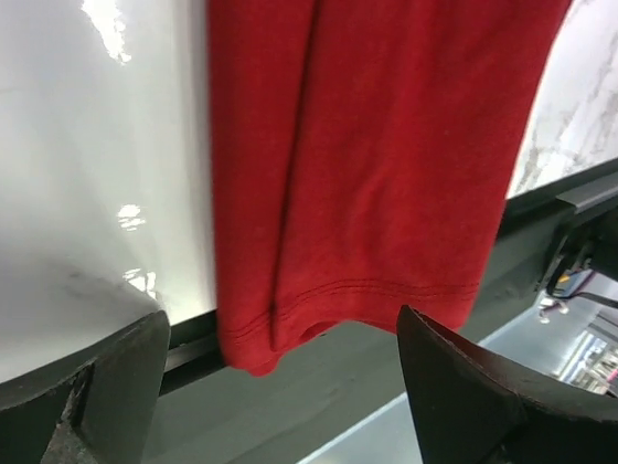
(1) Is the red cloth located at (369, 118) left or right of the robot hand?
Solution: right
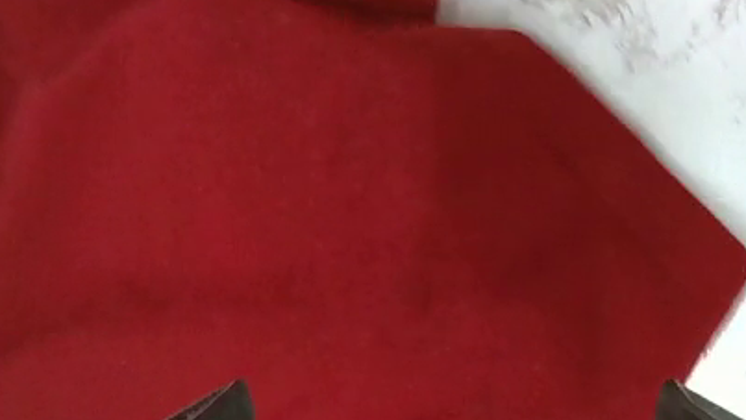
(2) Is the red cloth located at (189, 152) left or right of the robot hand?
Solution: left
